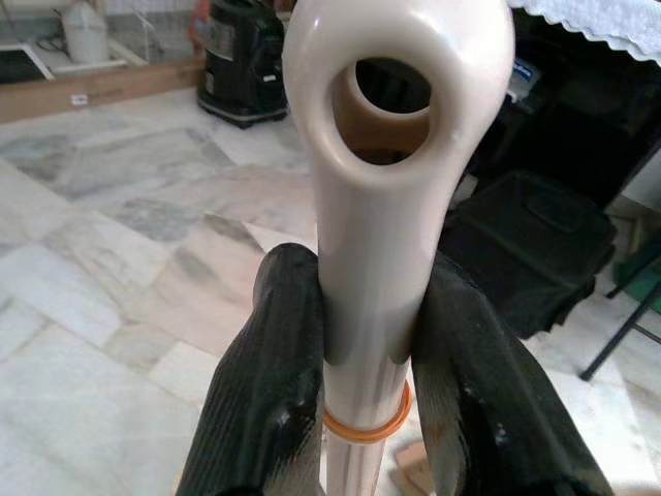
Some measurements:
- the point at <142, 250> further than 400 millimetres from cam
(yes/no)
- yes
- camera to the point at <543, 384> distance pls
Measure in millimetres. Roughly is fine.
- The depth is 63 millimetres.
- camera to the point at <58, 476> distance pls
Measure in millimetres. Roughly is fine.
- It's about 682 millimetres away.
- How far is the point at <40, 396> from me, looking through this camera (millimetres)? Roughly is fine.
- Roughly 764 millimetres.
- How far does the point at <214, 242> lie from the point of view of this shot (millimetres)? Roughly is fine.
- Roughly 1106 millimetres.
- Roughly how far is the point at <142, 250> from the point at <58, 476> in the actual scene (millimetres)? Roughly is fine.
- About 509 millimetres, straight-line.
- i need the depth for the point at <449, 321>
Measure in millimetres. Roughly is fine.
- Depth: 71 millimetres.
